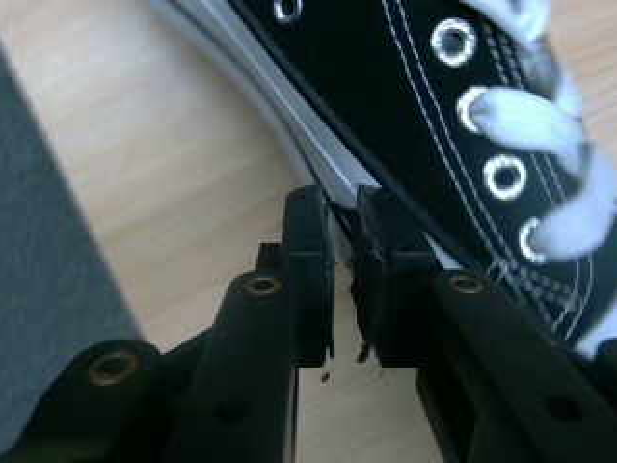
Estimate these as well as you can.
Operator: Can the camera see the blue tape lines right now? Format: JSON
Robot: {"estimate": false}
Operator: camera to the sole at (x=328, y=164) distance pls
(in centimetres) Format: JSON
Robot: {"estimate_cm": 13.1}
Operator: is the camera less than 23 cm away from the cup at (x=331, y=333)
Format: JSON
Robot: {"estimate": null}
